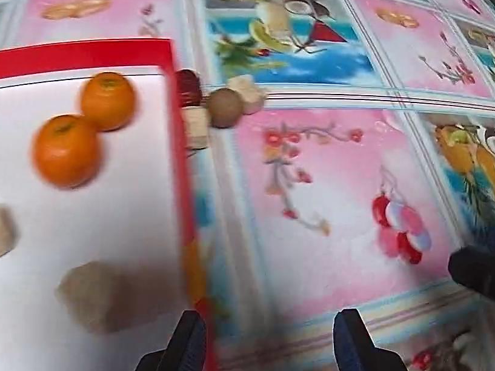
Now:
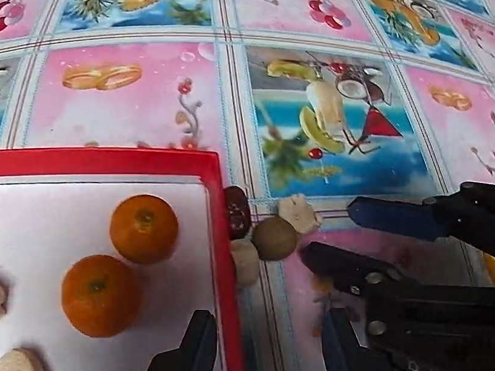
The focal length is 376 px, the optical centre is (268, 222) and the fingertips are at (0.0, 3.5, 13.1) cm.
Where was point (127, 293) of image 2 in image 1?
[89, 144]
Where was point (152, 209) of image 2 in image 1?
[114, 79]
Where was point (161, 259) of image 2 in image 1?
[121, 120]
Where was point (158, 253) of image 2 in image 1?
[118, 114]
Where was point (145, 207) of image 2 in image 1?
[108, 78]
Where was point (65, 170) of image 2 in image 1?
[43, 67]
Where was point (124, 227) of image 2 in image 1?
[89, 96]
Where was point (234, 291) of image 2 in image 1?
[186, 148]
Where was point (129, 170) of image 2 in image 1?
[97, 61]
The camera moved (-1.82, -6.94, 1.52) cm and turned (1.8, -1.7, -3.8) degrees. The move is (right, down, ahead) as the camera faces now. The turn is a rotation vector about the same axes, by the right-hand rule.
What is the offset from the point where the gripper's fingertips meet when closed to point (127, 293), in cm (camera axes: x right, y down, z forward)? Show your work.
In image 1: (89, 144)
Lens distortion: too large to triangulate
Depth by eye: about 14.8 cm
Right of the camera: about -5.9 cm
Down from the camera: about 3.0 cm
From the fingertips = (right, down, depth) - fingertips = (-5.9, 3.0, 14.8) - (0.0, 3.5, 13.1) = (-5.9, -0.5, 1.7) cm
Between the fingers? no
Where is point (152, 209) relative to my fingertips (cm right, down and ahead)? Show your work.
In image 1: (114, 79)
Lens distortion: too large to triangulate
Depth by eye: about 16.8 cm
Right of the camera = (x - centre x) * depth / focal length = (152 - 268) * 16.8 / 376 = -5.2 cm
Down from the camera = (y - centre y) * depth / focal length = (209 - 222) * 16.8 / 376 = -0.6 cm
From the fingertips = (right, down, depth) - fingertips = (-5.2, -0.6, 16.8) - (0.0, 3.5, 13.1) = (-5.2, -4.1, 3.7) cm
Between the fingers? no
